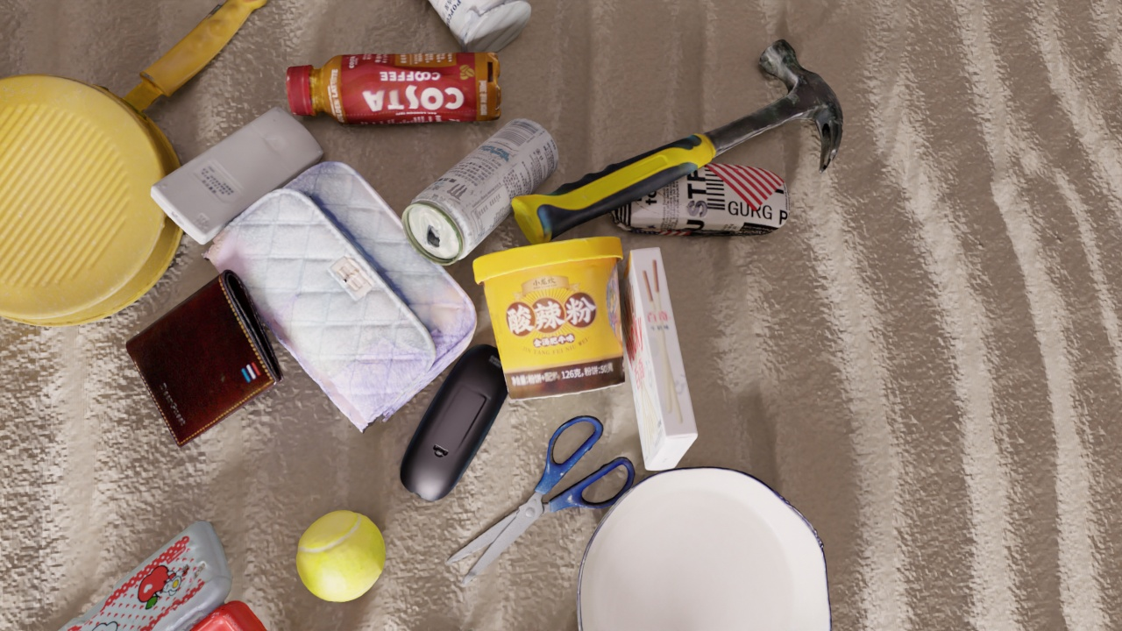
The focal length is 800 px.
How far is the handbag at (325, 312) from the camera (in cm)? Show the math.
Edge pixels: (261, 198), (427, 385)
Real size parallel to the image plane ~ 19.9 cm
Apparent size = sqrt((427 - 261)**2 + (385 - 198)**2) = 250 px
Distance from the camera = focal length * real size / apparent size = 800 * 19.9 / 250 = 63.7 cm
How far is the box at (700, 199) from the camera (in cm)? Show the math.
Edge pixels: (611, 213), (789, 212)
Real size parallel to the image plane ~ 15.5 cm
Apparent size = sqrt((789 - 611)**2 + (213 - 212)**2) = 178 px
Distance from the camera = focal length * real size / apparent size = 800 * 15.5 / 178 = 69.7 cm
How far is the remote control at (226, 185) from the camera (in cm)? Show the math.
Edge pixels: (172, 221), (301, 124)
Real size parallel to the image plane ~ 13.0 cm
Apparent size = sqrt((301 - 172)**2 + (221 - 124)**2) = 161 px
Distance from the camera = focal length * real size / apparent size = 800 * 13.0 / 161 = 64.6 cm
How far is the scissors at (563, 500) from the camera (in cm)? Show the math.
Edge pixels: (463, 582), (627, 458)
Real size parallel to the image plane ~ 16.8 cm
Apparent size = sqrt((627 - 463)**2 + (582 - 458)**2) = 206 px
Distance from the camera = focal length * real size / apparent size = 800 * 16.8 / 206 = 65.2 cm
